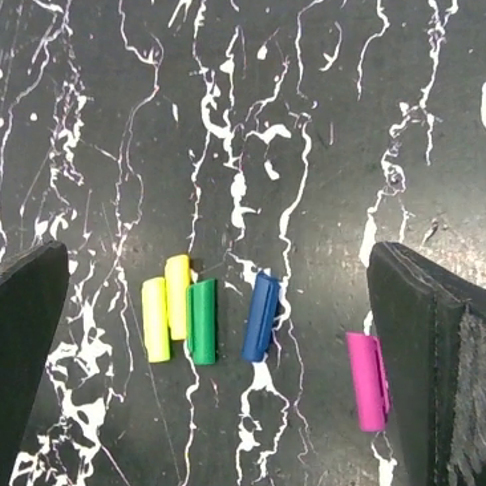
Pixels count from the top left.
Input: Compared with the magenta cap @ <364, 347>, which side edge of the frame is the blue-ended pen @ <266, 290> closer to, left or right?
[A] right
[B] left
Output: [B]
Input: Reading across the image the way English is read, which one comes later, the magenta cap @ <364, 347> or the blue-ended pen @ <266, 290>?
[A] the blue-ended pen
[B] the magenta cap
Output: [B]
